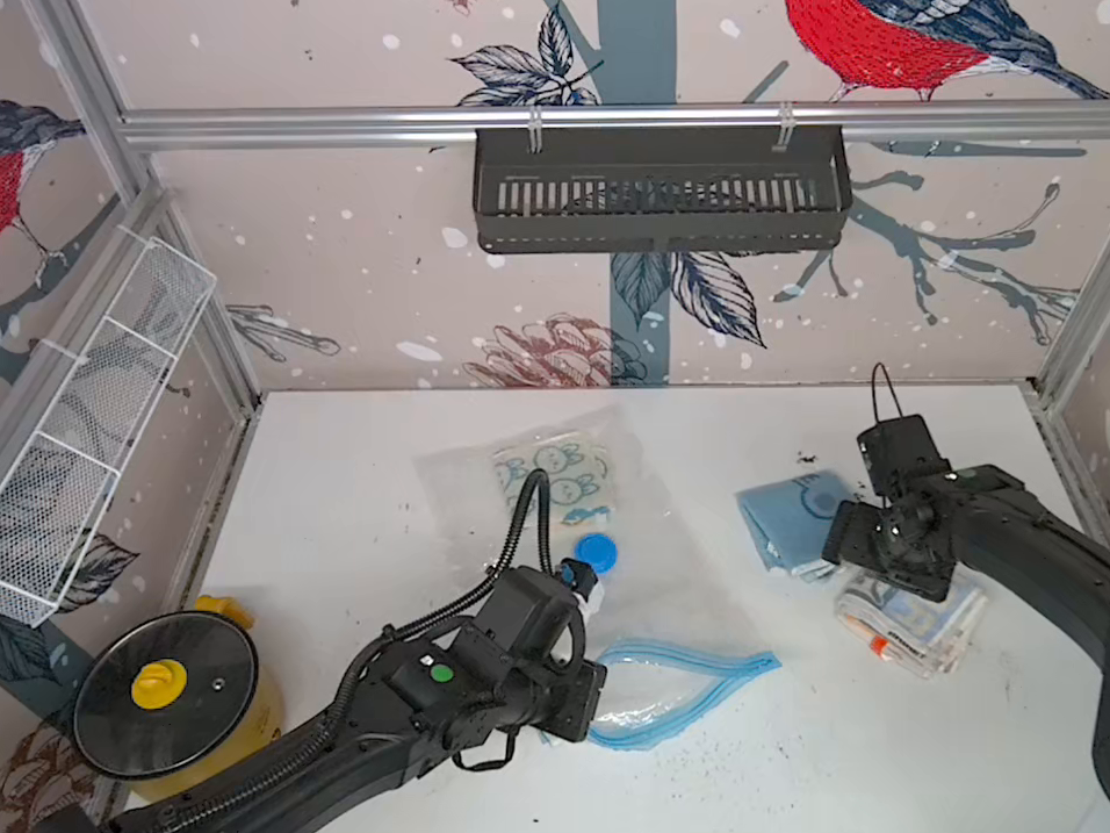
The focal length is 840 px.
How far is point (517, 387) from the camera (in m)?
1.27
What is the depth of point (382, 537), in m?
1.07
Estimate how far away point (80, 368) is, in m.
0.79
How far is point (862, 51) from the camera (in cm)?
92.0
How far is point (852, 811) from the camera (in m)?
0.86
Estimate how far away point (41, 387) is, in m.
0.76
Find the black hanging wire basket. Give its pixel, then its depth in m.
(537, 189), 0.954 m
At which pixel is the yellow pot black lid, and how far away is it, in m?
(165, 689), 0.790 m
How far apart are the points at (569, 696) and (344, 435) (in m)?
0.64
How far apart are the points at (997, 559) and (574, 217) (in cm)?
66.7
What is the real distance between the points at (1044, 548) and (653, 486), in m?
0.57
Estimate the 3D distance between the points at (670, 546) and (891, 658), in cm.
28.6
